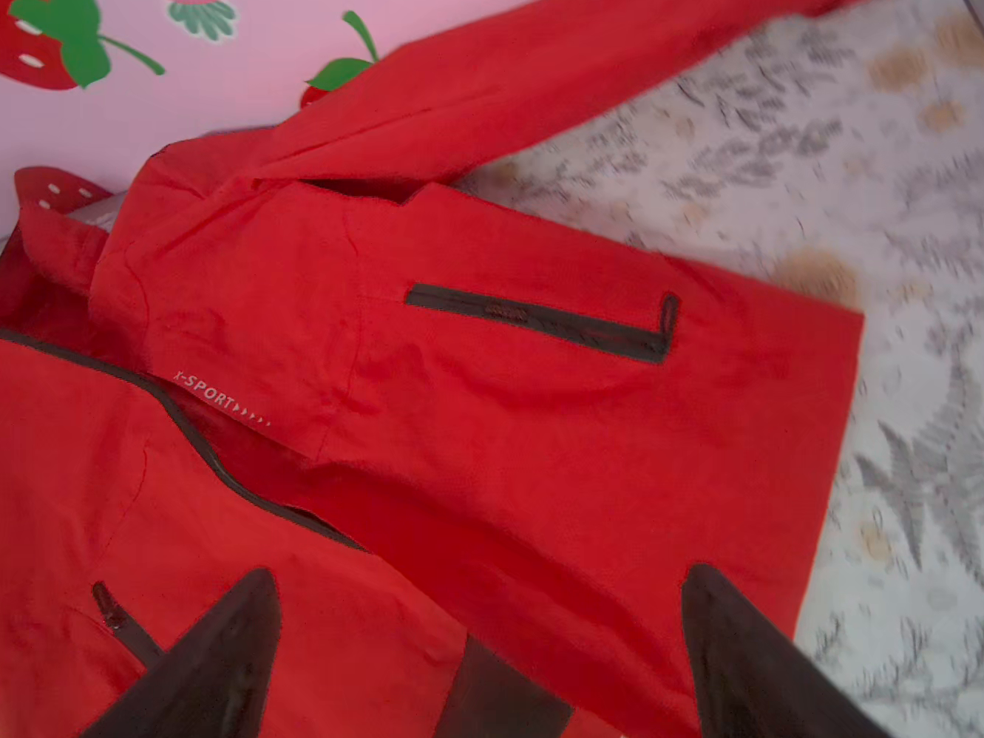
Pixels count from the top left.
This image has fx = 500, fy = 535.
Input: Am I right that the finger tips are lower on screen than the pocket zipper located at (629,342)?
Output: Yes.
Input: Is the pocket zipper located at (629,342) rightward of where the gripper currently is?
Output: Yes.
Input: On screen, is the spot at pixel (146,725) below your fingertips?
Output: Yes.
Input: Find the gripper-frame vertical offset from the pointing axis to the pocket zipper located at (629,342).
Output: 61 mm down.
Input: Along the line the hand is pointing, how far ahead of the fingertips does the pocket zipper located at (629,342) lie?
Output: About 206 mm.
